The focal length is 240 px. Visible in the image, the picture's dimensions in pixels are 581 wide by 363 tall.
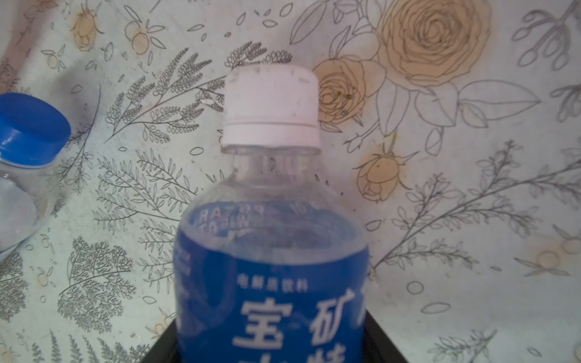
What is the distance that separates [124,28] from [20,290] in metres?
0.188

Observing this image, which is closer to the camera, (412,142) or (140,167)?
(412,142)

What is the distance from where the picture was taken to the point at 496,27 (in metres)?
0.092

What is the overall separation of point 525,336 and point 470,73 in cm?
10.1

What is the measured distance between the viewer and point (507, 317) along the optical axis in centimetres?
10.5

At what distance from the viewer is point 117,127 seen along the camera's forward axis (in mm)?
129

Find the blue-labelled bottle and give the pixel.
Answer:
[271, 259]

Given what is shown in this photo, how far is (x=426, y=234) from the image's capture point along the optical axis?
106 millimetres

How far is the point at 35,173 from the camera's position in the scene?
4.72 inches

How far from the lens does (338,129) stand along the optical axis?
107 millimetres

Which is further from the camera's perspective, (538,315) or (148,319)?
(148,319)

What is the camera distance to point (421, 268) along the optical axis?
10.9 cm

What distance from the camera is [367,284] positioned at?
0.114m

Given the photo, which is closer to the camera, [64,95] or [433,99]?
[433,99]

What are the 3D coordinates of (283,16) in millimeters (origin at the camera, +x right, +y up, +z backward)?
(-4, 70, -105)

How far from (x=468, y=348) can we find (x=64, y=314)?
0.770ft

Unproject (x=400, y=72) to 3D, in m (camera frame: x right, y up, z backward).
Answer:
(0.044, 0.042, -0.100)

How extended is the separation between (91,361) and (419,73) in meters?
0.248
